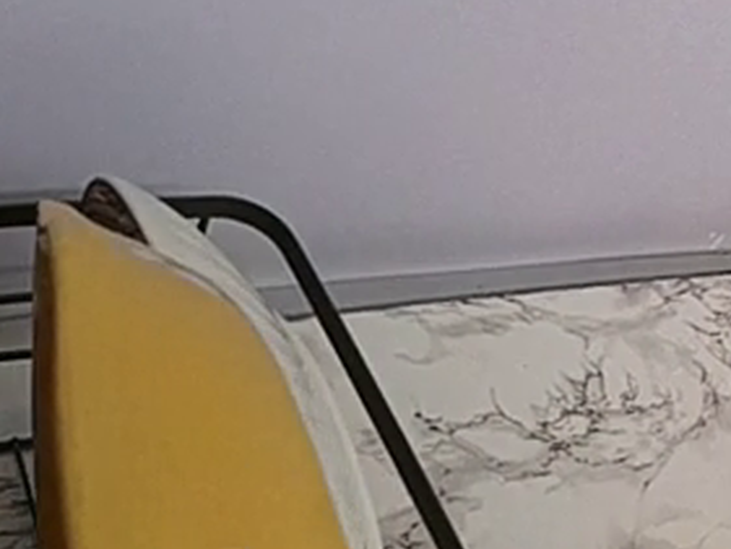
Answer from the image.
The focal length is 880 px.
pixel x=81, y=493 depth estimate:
6.7 cm.
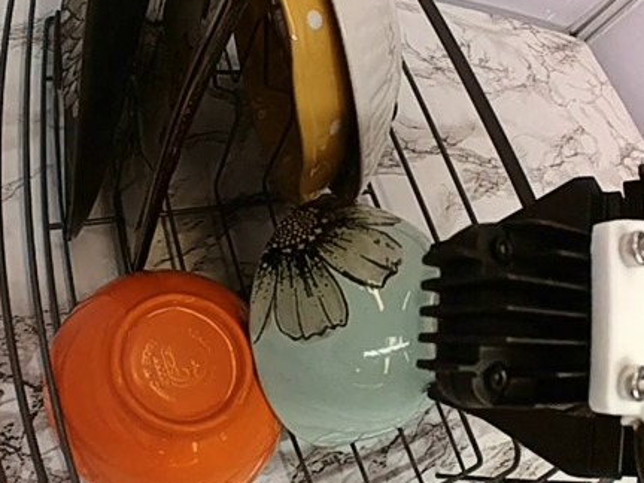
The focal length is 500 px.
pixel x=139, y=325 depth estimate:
18.6 cm.
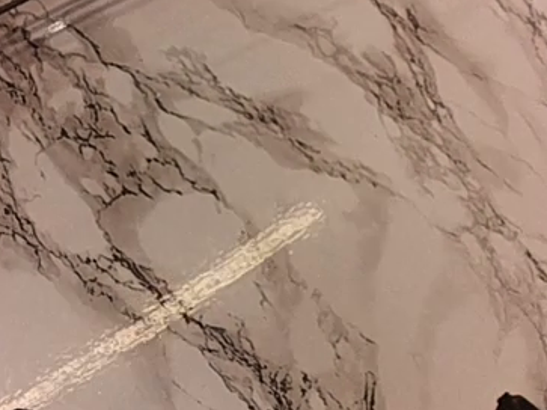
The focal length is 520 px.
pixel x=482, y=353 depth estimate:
23.5 cm.
